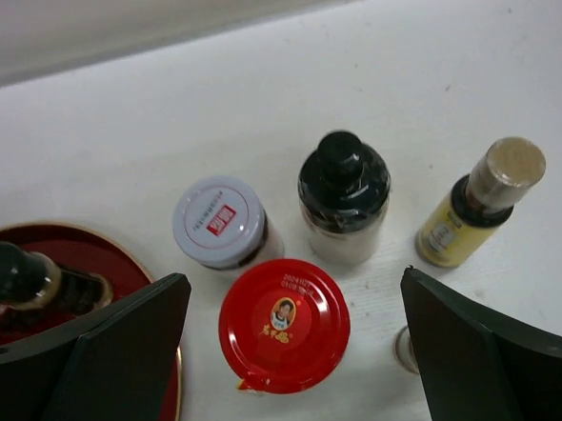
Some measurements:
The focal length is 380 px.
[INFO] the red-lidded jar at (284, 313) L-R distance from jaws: 0.2 in to the left.
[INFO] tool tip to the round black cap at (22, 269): 7.9 in.
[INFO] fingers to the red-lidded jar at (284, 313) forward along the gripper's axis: 0.3 in.
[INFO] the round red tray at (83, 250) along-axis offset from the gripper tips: 5.2 in.
